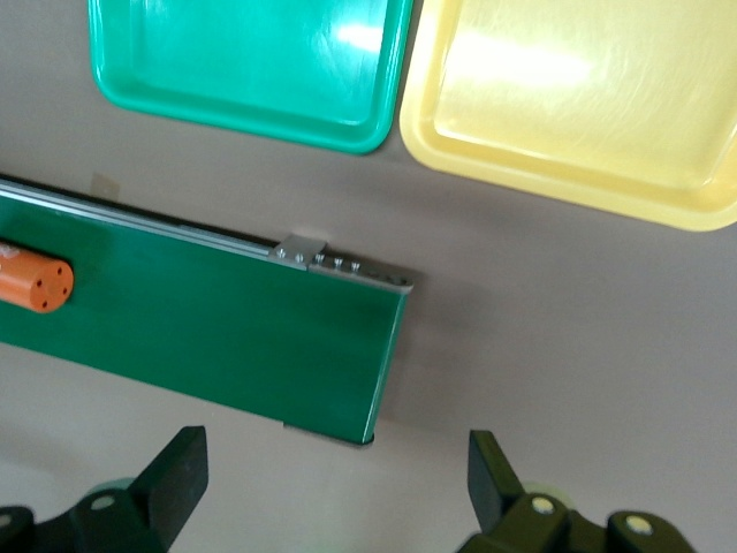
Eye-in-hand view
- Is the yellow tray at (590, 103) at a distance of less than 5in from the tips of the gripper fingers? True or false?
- false
